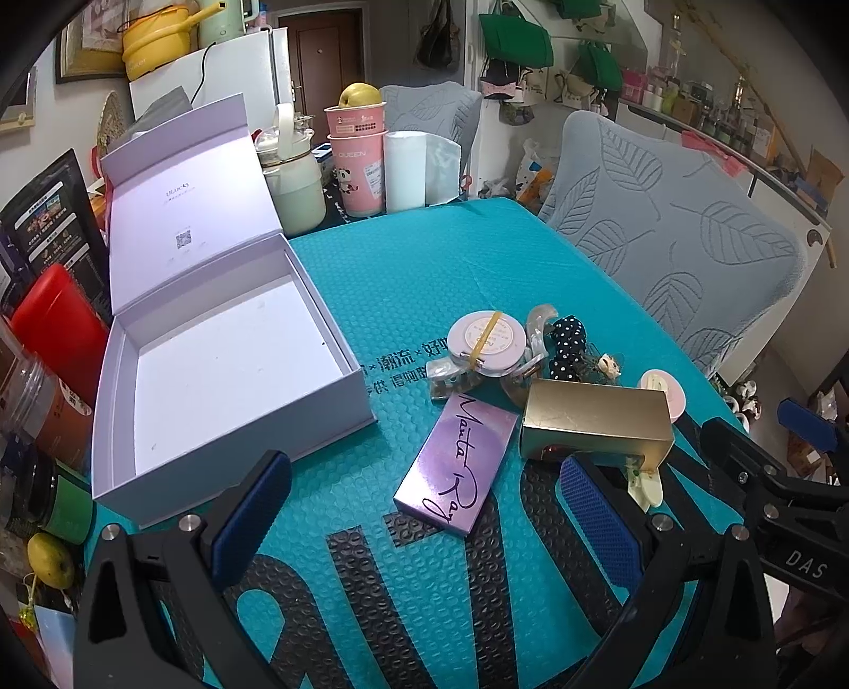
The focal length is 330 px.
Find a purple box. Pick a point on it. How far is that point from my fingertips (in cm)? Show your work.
Where the fingertips would meet: pixel (422, 443), depth ≈ 13.1 cm
Purple box: pixel (449, 479), depth ≈ 18.7 cm
Forward = object depth - fingertip depth = 18.7 - 13.1 = 5.6 cm
Right of the fingertips ≈ 1.6 cm
Down from the fingertips ≈ 3.8 cm
Distance = sqrt(forward^2 + right^2 + down^2) = sqrt(5.6^2 + 1.6^2 + 3.8^2) = 7.0 cm
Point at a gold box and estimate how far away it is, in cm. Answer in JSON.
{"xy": [617, 420], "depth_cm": 17.2}
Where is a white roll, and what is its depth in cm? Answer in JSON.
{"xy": [405, 149], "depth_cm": 37.6}
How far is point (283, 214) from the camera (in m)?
0.382
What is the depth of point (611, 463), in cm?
17.9
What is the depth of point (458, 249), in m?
0.373
